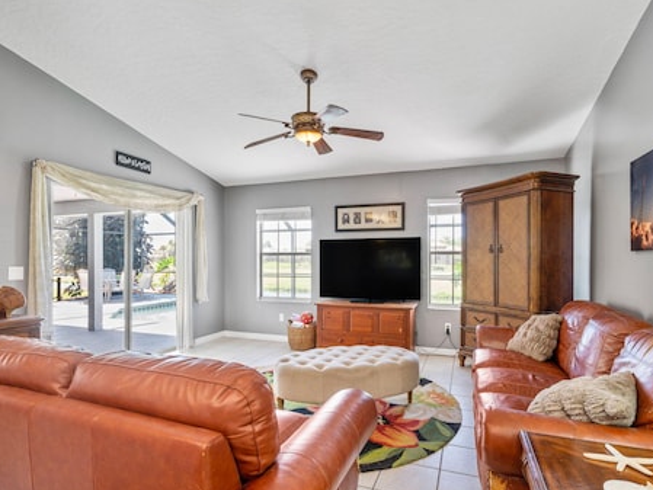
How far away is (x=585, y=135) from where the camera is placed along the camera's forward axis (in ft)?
13.1

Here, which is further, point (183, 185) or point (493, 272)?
point (183, 185)

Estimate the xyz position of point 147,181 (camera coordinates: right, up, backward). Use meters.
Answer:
(-2.36, 0.83, -5.08)

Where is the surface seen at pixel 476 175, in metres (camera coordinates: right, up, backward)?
(2.01, 0.92, -5.17)

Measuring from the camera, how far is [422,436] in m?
2.79

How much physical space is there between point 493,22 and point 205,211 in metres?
4.66

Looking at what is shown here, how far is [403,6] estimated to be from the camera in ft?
8.55

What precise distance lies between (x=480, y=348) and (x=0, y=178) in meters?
4.70

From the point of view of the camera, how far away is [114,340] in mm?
4970

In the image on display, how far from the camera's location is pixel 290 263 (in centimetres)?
617

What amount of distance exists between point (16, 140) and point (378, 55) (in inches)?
134

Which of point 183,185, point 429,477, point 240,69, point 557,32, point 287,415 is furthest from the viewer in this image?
point 183,185

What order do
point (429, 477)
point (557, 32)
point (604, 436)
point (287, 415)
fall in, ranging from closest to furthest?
point (604, 436) < point (287, 415) < point (429, 477) < point (557, 32)

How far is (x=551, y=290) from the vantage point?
382cm

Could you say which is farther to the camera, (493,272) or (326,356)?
(493,272)

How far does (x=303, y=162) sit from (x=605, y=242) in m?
3.63

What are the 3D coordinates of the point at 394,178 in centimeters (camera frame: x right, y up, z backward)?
(99, 95, -555)

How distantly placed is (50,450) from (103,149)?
13.6 ft

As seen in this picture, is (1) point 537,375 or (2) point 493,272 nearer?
(1) point 537,375

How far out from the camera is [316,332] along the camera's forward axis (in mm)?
5424

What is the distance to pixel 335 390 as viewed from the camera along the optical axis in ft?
9.51

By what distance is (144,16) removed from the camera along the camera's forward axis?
3.00 metres

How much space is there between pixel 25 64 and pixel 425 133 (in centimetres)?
405
